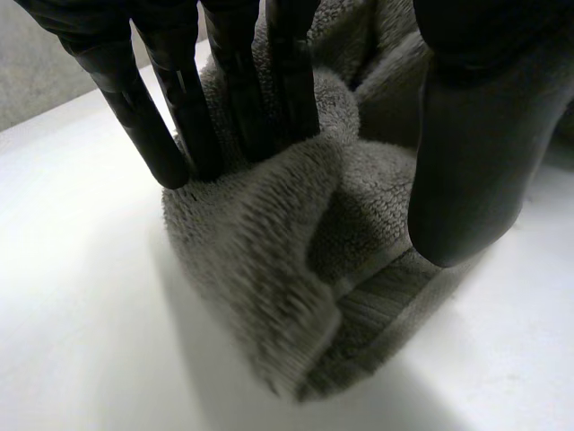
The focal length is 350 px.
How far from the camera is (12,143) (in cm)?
46.6

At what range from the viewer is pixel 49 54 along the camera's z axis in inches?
21.17

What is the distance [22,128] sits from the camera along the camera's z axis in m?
0.517

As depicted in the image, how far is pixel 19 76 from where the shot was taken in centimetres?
53.2

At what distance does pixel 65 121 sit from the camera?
0.482 m
